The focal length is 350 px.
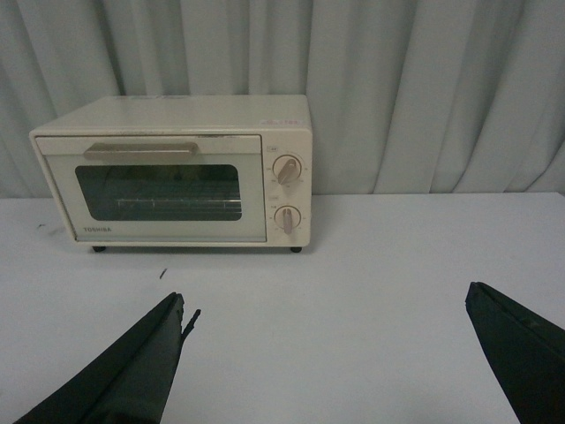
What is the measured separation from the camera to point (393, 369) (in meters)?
0.372

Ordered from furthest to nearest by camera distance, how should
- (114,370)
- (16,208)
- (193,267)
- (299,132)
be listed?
(16,208) > (193,267) > (299,132) > (114,370)

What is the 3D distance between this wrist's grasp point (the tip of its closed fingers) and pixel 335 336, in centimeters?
33.6

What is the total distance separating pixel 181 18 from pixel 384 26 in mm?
295

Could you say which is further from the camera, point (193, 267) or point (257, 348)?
point (193, 267)

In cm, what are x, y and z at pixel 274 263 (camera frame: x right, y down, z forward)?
(-1.2, 7.1, 53.0)

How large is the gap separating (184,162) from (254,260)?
0.187 metres

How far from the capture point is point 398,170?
2.035ft

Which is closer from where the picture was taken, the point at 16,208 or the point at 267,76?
the point at 267,76

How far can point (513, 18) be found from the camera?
0.530 meters

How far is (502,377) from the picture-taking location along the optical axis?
8.7 cm

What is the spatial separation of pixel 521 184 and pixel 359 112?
1.223ft

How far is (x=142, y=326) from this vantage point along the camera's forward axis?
84 mm

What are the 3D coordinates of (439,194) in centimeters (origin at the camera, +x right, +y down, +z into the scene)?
(31.9, -4.4, 71.6)

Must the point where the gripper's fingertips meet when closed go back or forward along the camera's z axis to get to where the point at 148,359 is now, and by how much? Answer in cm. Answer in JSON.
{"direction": "back", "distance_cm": 2.1}

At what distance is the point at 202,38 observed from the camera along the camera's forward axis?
0.504 m

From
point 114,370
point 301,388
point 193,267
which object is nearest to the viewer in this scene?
point 114,370

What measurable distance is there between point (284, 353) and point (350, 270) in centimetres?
17.6

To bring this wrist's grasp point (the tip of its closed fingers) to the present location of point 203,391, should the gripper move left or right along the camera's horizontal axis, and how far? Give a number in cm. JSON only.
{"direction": "left", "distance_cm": 8.8}

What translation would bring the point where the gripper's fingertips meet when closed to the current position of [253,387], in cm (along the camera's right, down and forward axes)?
(-3.8, 15.1, 25.5)

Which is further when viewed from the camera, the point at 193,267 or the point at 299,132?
the point at 193,267

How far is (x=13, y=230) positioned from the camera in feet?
2.004

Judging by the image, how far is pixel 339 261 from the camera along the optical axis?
53.7 centimetres

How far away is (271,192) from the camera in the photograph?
0.460 metres

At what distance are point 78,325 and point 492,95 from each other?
713 millimetres

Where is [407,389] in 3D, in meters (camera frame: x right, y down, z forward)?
(0.126, 0.175, 0.353)

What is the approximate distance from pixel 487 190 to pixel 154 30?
63.0 cm
